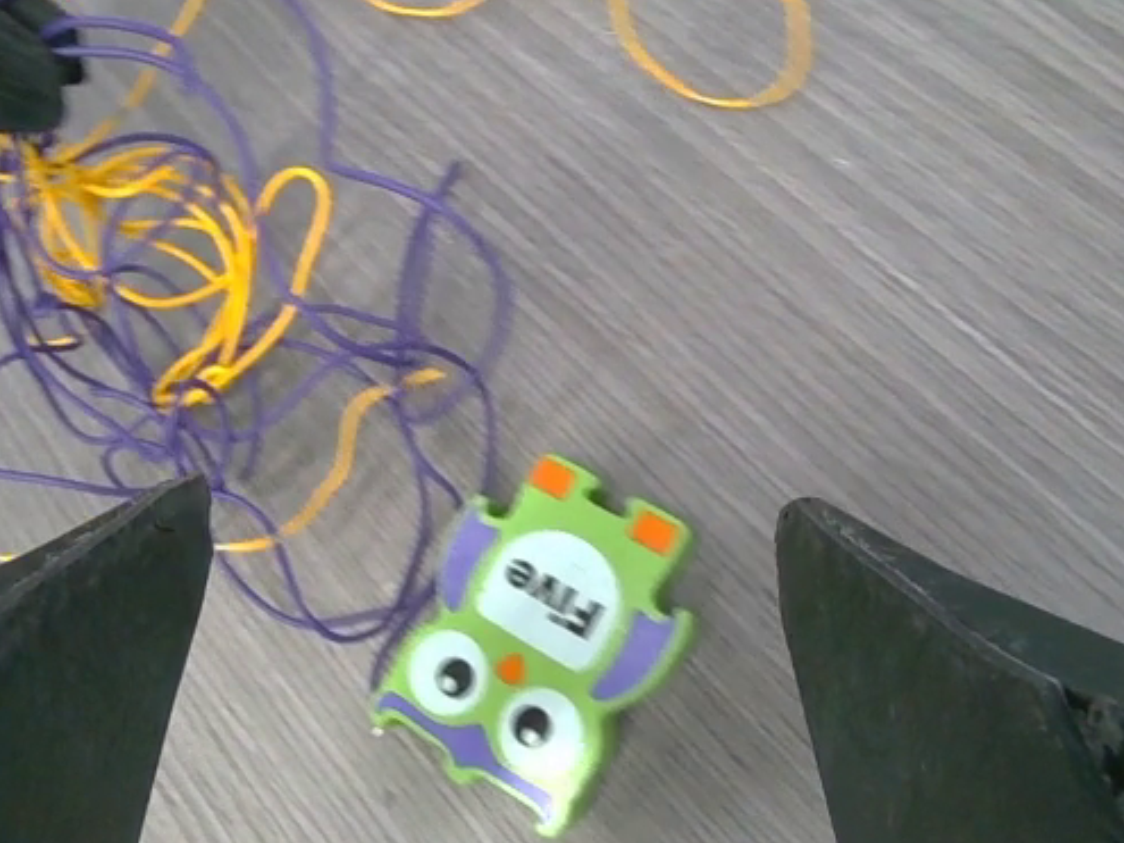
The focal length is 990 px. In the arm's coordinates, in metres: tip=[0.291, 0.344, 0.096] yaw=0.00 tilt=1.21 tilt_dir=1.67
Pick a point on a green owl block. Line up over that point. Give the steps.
Green owl block: pixel (552, 641)
Spot straight below the gripper: (565, 570)
Gap right in the picture ≈ -0.003 m
Gap up in the picture ≈ -0.014 m
Picture right, in the arm's axes = (cos(yaw), sin(yaw)) = (cos(0.00), sin(0.00)) = (1.000, 0.000)
Picture up, in the arm's axes = (-sin(yaw), cos(yaw)) = (0.000, 1.000)
Move = gap right * picture right + gap up * picture up = -0.003 * (1.000, 0.000) + (-0.014) * (0.000, 1.000) = (-0.003, -0.014) m
Target = tip + move = (0.291, 0.344) + (-0.003, -0.014) = (0.288, 0.330) m
Distance to move = sqrt((-0.003)^2 + (-0.014)^2) = 0.014 m
Lined up to begin with (within 0.02 m)? 0.014 < 0.02, so yes
